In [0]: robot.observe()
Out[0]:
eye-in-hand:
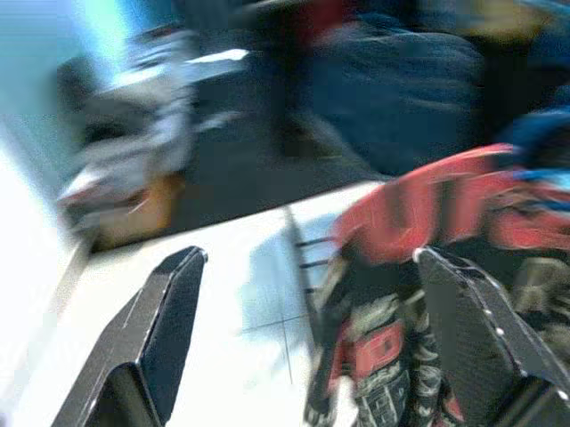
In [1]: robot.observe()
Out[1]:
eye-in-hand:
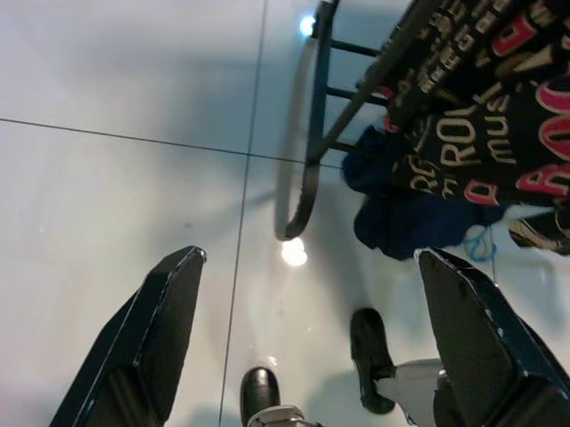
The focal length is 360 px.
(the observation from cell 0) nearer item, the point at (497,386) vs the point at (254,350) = the point at (497,386)
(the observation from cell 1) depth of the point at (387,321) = 26.1 in
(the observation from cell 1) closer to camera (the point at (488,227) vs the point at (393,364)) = the point at (393,364)
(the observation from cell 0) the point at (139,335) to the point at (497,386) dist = 2.8 in
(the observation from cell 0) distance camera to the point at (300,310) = 41.5 in
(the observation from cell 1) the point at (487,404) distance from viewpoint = 2.9 in
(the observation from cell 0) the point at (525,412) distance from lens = 2.6 in
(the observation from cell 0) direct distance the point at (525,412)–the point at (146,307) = 3.0 in
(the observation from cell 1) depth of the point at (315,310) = 25.3 in
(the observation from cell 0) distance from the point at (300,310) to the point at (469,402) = 39.6 in
